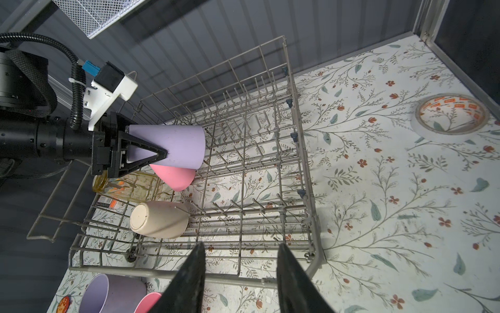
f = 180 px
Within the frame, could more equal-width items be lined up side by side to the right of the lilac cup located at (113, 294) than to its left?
yes
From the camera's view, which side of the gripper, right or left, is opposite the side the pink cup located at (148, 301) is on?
right
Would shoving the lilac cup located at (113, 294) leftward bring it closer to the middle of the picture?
no
